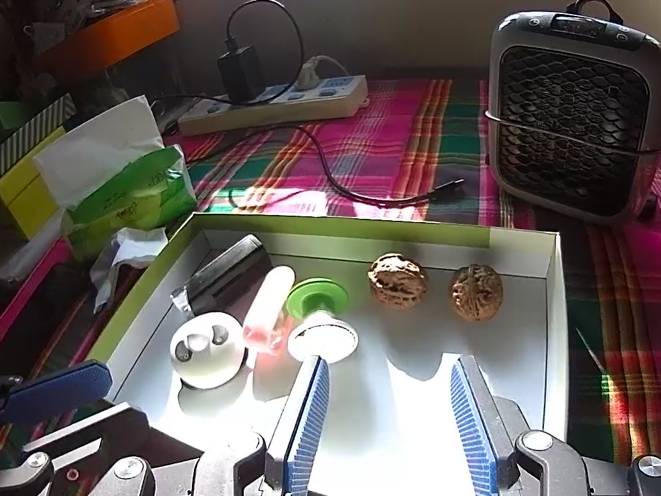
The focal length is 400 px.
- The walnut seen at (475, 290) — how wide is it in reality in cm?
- 2.7 cm.
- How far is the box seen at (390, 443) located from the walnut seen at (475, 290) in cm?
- 8.4 cm.
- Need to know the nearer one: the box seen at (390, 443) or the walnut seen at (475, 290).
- The box.
